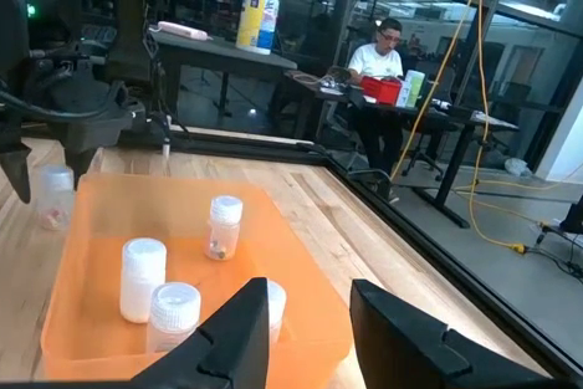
The side of the image the translucent bottle near (55, 194) must move toward to reach the pill bottle near (143, 255) is the right.
With the translucent bottle near (55, 194) as the reference, the cap near (174, 317) lies to the right in the picture.
the depth move for the cap near (174, 317) to reach the translucent bottle near (55, 194), relative to the camera, is farther
